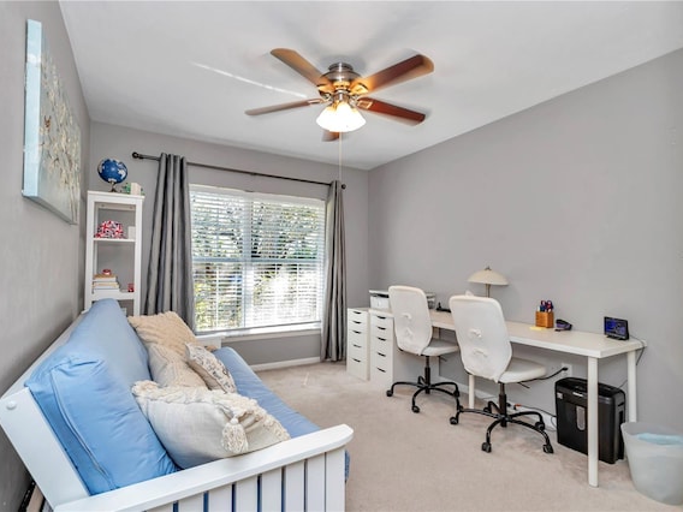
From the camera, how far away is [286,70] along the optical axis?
241 cm

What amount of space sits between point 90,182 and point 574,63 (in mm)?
3796

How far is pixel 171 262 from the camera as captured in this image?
352cm

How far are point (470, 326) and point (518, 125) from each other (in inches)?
68.5

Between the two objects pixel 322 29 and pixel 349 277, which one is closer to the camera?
pixel 322 29

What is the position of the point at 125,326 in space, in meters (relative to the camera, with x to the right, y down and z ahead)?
(-1.06, 0.35, 1.84)

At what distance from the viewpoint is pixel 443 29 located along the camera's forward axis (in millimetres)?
2025

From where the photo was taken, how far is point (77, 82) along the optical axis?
2.49 m

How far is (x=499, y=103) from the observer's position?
2938 millimetres

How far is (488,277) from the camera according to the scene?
3.08 metres

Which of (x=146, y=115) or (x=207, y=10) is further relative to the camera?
(x=146, y=115)

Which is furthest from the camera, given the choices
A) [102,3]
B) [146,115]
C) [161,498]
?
[146,115]

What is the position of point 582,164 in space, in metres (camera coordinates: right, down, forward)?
(1.70, -0.65, 2.68)

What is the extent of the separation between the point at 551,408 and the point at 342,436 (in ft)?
7.56

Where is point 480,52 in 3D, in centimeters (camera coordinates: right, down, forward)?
(82, -120, 223)

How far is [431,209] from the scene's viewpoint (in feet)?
13.0

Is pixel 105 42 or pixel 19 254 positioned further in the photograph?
pixel 105 42

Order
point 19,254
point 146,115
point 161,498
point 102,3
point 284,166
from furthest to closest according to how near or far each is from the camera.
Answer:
point 284,166 → point 146,115 → point 102,3 → point 19,254 → point 161,498

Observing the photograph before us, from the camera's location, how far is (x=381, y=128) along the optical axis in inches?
136

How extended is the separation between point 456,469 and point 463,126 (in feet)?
8.97

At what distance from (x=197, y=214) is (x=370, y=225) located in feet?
6.99

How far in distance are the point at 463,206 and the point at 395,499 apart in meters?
2.56

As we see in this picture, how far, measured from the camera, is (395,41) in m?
2.13
